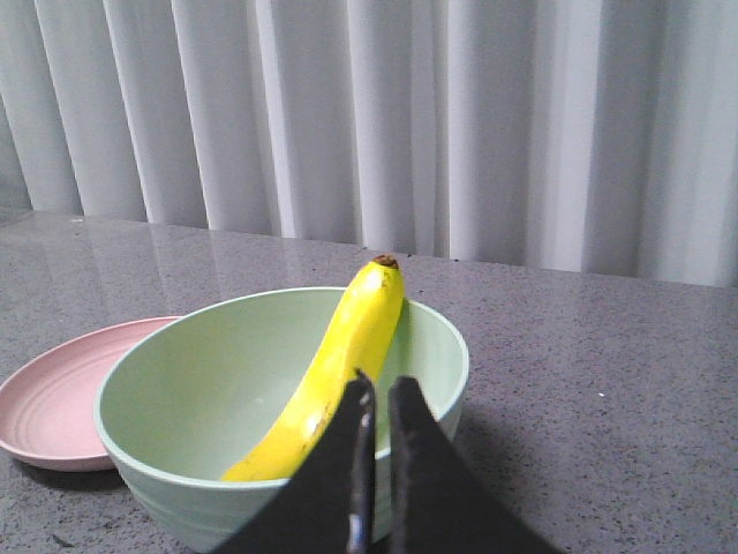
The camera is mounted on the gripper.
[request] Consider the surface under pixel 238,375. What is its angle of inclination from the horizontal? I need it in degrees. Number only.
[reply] 63
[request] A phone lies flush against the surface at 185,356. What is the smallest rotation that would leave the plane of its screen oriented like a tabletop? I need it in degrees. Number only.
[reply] 74
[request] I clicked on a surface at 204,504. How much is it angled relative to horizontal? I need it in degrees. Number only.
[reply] 83
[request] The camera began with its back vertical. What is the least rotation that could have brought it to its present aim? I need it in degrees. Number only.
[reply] 22
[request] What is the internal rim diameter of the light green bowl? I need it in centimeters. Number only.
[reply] 18.4
